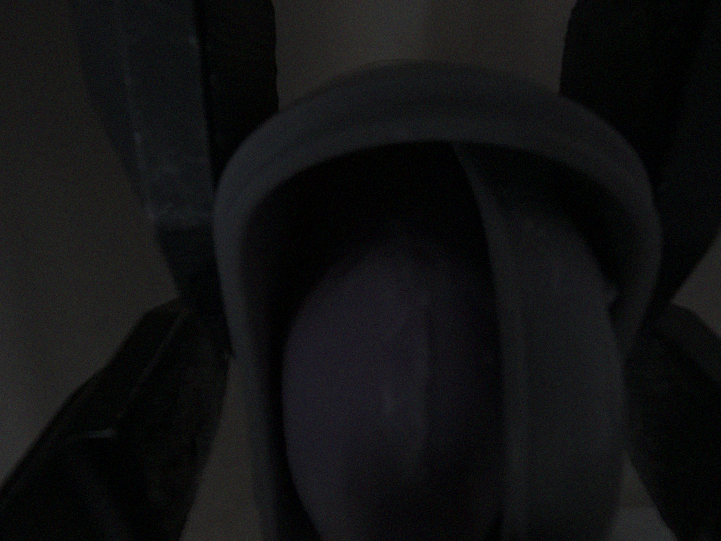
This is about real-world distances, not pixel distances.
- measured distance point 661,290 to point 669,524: 3.7 cm
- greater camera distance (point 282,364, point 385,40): point 385,40
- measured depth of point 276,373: 5.5 cm
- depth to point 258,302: 5.0 cm
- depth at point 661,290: 5.5 cm
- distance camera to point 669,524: 6.5 cm
